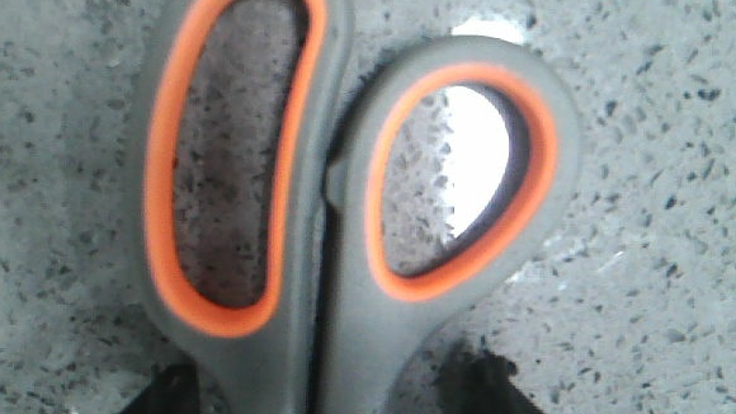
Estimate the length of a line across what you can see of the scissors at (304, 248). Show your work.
Physical size ~ 6.4 cm
Opposite edges: (129, 140), (434, 329)
Apparent size = sqrt((434 - 129)**2 + (329 - 140)**2) = 359 px
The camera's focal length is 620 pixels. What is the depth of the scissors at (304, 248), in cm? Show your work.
Depth = focal length * physical size / apparent size = 620 * 6.4 / 359 = 11.1 cm
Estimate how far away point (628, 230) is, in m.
0.121
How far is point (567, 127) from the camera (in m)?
0.108
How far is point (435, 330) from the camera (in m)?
0.115
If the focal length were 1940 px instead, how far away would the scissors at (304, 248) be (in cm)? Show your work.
Depth = focal length * physical size / apparent size = 1940 * 6.4 / 359 = 34.6 cm
